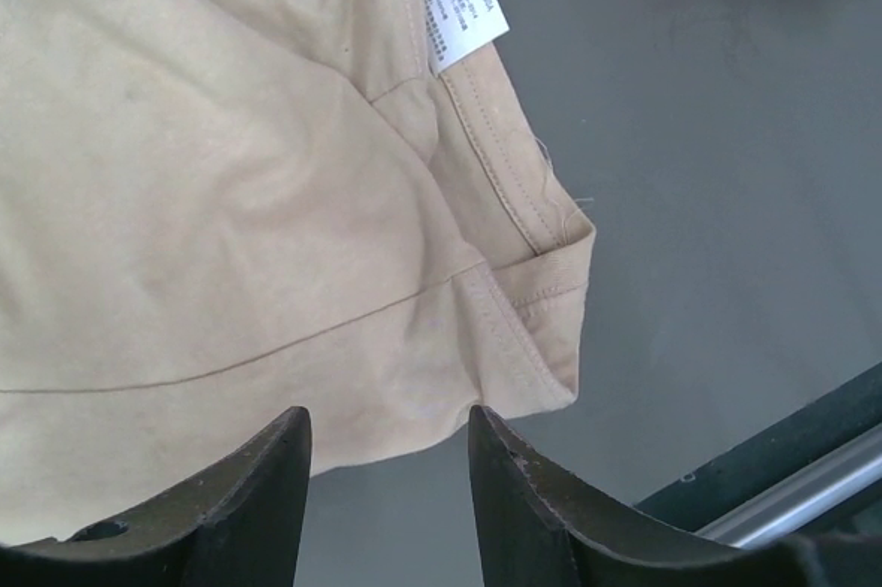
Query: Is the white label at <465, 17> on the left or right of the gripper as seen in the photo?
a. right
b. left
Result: a
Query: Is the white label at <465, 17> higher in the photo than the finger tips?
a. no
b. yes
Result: b
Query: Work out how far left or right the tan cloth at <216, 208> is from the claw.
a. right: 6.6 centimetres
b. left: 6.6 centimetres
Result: b
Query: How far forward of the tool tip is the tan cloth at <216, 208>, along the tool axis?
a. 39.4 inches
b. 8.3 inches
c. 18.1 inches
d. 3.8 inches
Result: d
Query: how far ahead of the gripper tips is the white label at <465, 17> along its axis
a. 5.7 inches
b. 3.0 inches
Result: a
